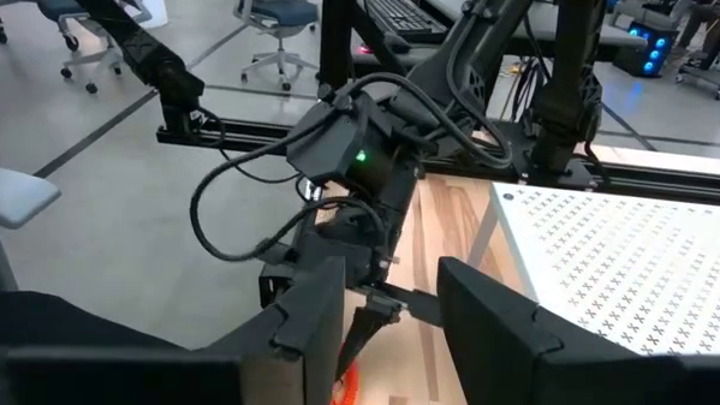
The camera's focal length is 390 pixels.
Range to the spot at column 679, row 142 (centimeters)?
311.4

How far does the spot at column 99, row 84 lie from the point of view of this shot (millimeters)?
2969

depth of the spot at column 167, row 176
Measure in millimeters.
2086

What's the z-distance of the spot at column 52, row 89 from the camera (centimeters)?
283.2

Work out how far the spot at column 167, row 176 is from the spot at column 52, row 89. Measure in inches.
63.0

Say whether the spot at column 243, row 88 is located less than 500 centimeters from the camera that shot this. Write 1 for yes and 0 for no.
1

